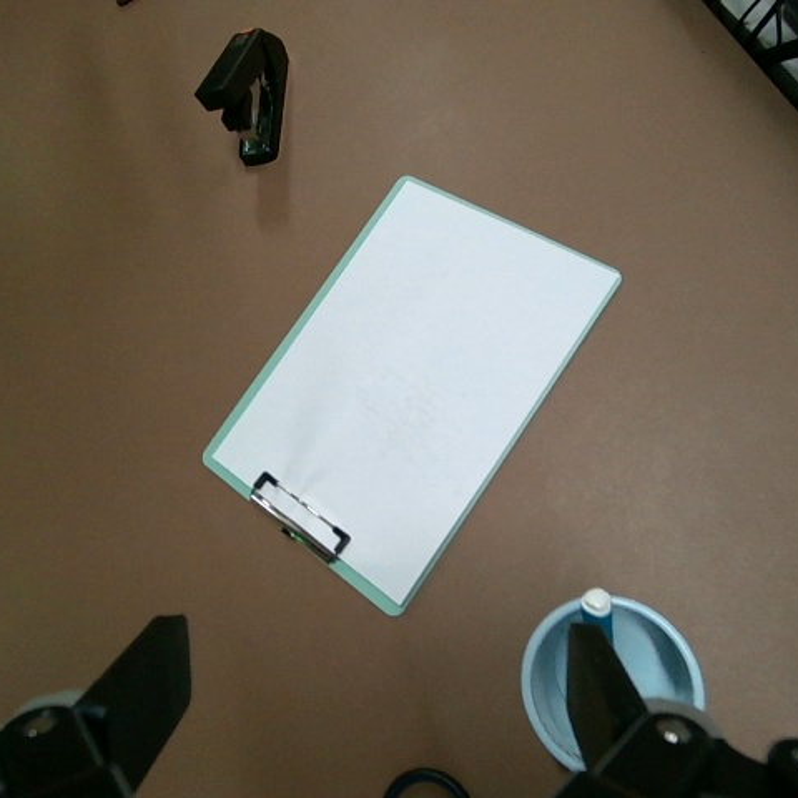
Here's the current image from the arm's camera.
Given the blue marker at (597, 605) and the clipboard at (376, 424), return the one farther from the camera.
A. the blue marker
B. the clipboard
B. the clipboard
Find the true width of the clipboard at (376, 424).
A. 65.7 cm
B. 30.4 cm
B. 30.4 cm
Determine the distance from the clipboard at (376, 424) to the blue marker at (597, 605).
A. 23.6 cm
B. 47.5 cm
A. 23.6 cm
